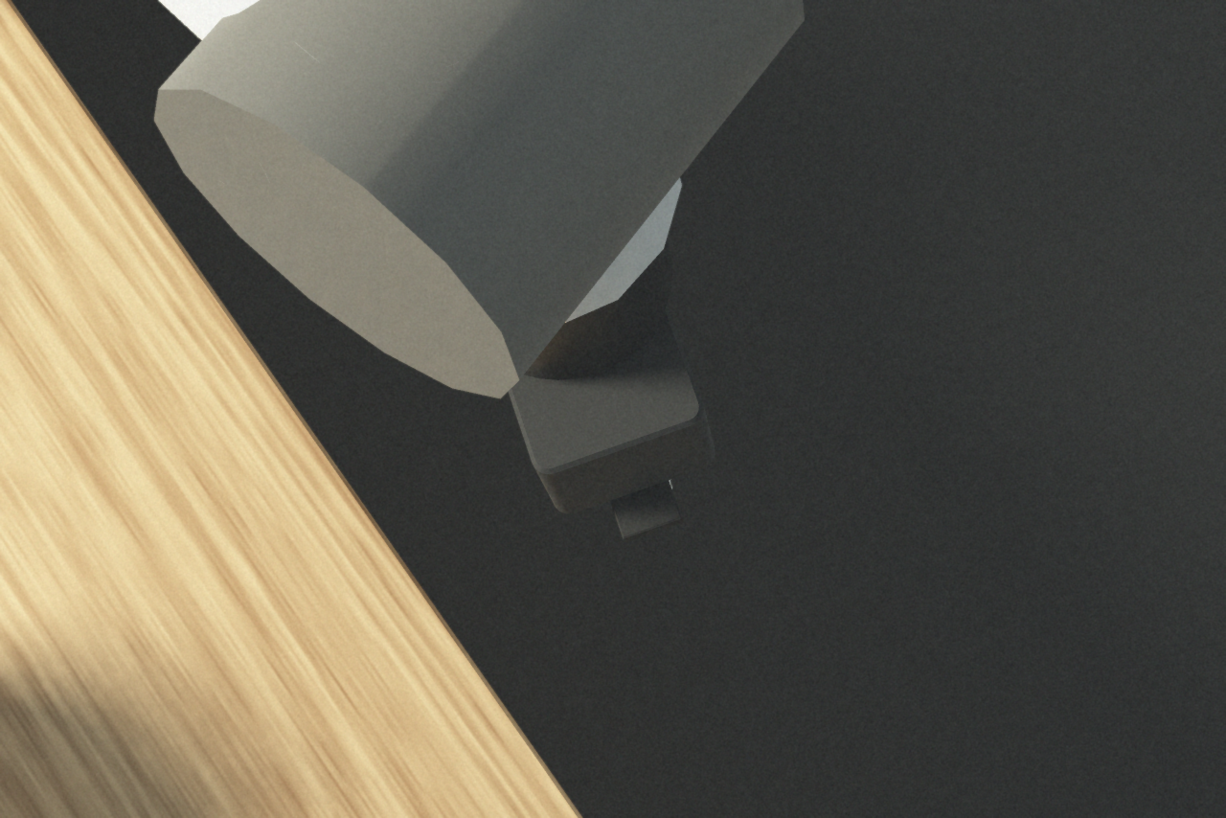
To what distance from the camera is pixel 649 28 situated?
50.9cm

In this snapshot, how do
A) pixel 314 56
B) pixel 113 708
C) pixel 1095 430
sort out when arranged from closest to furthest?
1. pixel 314 56
2. pixel 113 708
3. pixel 1095 430

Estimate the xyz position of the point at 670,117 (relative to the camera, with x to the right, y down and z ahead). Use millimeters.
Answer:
(13, -64, 520)

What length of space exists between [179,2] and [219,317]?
0.579 meters

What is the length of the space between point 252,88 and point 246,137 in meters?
0.015

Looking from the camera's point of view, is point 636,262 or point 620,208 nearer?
point 620,208

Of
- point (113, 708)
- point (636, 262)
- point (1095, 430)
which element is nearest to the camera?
point (636, 262)

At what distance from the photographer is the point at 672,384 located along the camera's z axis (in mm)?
666

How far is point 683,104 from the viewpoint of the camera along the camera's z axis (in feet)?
1.712

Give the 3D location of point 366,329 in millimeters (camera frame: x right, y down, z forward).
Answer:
(-60, -19, 570)

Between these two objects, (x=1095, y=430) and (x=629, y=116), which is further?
(x=1095, y=430)

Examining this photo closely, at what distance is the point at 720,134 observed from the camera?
1.937 m

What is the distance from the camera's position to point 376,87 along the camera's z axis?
0.489 metres

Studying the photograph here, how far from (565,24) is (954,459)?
1397mm

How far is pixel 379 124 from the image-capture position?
1.594 feet

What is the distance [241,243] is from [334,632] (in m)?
0.875

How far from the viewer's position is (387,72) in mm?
490

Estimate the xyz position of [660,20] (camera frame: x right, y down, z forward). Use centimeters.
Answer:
(1.0, -8.4, 51.1)

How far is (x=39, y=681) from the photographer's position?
3.421ft

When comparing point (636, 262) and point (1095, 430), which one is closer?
point (636, 262)

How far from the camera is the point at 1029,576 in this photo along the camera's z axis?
183.8 cm

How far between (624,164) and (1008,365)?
1.411 metres

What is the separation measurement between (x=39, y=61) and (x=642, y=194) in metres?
0.678
